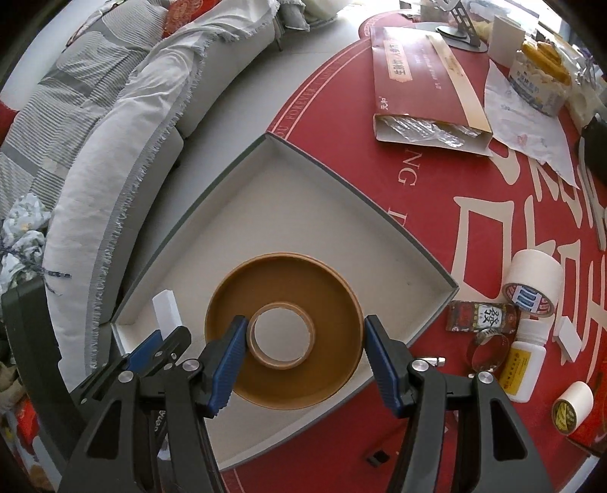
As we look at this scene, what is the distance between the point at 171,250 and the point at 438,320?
0.248 metres

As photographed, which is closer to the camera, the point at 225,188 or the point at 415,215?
the point at 415,215

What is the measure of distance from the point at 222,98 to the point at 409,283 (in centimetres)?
128.0

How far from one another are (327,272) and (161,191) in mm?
1079

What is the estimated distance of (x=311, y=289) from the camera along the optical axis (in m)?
0.113

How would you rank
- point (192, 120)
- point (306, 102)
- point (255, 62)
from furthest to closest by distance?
point (255, 62) > point (192, 120) > point (306, 102)

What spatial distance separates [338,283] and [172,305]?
154mm

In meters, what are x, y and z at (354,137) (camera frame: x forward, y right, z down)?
(0.207, 0.048, -0.122)

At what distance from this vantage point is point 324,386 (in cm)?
10.6

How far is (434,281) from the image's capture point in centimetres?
14.2

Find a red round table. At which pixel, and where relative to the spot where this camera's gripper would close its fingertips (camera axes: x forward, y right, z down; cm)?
(417,205), offset (4.6, 9.2, -8.2)

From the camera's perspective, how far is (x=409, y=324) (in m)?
0.153

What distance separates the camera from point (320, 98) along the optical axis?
233 mm

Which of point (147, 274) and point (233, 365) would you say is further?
point (147, 274)

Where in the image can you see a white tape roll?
(533, 284)

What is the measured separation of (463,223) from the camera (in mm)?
161

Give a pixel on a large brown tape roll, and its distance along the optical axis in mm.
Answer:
(288, 374), 111 mm

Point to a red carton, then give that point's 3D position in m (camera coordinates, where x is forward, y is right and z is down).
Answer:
(425, 76), at (0.179, 0.136, -0.209)

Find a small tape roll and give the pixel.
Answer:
(573, 406)

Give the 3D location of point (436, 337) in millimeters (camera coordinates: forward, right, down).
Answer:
(148, 98, 58)

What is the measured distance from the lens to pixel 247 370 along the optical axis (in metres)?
0.113

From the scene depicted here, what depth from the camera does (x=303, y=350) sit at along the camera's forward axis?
170mm

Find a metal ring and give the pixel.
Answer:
[489, 349]
